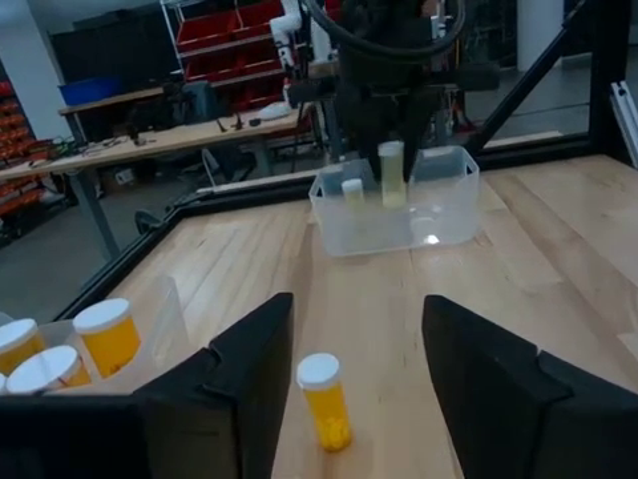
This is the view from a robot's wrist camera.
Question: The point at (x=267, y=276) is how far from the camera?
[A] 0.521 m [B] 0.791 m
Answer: [A] 0.521 m

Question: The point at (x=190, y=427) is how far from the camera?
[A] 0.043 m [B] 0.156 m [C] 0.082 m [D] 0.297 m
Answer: [A] 0.043 m

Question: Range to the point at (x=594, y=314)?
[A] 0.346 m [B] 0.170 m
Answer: [A] 0.346 m

